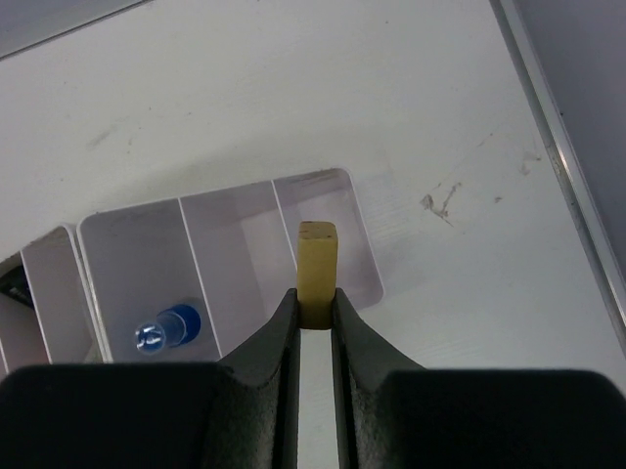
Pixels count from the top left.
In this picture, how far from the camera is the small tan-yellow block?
approximately 12.1 cm

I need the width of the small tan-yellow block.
approximately 1.2 cm

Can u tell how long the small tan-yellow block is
approximately 3.6 cm

